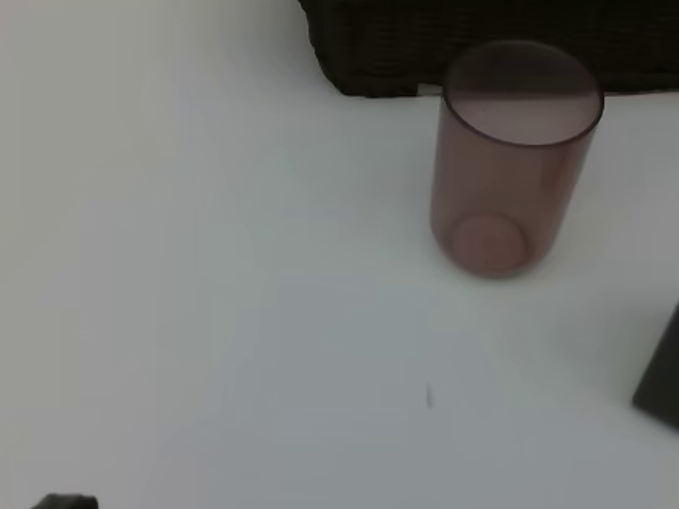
(1) If you measured the mauve cup at (522, 105) with a tape, what would you get along its longest side? Report lengths in cm. Tell me briefly.
Solution: around 11.0 centimetres
(2) How wide is the mauve cup at (522, 105) from the gripper's point of view? Report lengths in cm. Tell me briefly.
Solution: 6.2 centimetres, roughly.
(3) Camera distance of the mauve cup at (522, 105)? Report lengths in cm. Tell me briefly.
Solution: 40.5 centimetres from the camera.
